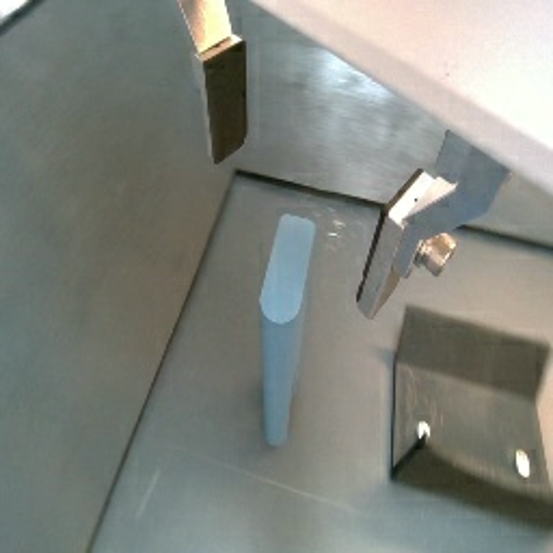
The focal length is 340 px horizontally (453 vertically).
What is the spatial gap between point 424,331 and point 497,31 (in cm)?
26.2

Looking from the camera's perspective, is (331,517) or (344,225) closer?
(331,517)

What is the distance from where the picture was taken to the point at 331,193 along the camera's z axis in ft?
1.34

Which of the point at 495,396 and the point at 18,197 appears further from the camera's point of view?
the point at 495,396

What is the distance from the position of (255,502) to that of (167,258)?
18.2 centimetres

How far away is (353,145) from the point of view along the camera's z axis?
0.39 m

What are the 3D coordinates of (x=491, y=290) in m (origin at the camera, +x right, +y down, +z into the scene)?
(0.231, 0.009, 0.350)

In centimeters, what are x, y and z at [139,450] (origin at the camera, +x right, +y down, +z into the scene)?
(-10.8, 10.6, 27.7)

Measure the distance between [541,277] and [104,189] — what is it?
441mm

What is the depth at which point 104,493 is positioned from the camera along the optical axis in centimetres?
25.3

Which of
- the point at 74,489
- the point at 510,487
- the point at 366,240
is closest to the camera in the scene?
the point at 510,487

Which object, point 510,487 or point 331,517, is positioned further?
point 331,517

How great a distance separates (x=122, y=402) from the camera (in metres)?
0.27

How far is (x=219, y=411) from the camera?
0.959ft

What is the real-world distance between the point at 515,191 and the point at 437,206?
13.97 inches

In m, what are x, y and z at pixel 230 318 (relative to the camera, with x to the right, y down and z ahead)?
(-0.039, 0.029, 0.334)

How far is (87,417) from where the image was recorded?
0.25 metres

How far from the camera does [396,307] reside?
34.0 centimetres

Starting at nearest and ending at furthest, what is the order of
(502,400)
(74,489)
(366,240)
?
(74,489) < (502,400) < (366,240)

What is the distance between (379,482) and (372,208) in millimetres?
231

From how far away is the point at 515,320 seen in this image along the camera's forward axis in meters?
0.33

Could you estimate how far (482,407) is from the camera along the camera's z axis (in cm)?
28.7

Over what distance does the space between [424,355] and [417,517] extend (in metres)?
0.10
